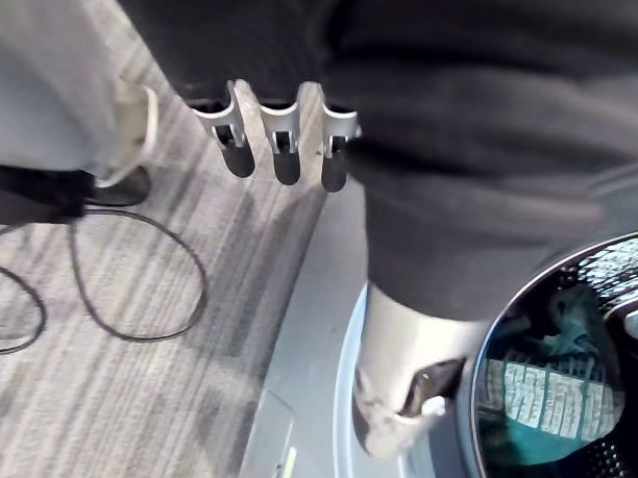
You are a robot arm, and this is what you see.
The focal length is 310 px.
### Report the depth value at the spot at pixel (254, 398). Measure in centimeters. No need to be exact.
Depth: 46 centimeters.

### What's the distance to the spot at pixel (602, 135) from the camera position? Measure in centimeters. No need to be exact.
About 5 centimeters from the camera.

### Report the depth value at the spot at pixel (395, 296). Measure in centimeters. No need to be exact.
Its depth is about 9 centimeters.

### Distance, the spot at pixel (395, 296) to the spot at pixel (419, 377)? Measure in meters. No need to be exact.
approx 0.04 meters

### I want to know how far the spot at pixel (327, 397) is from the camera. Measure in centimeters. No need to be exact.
I'd say 29 centimeters.

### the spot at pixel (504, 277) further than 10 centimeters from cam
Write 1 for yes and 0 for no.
0

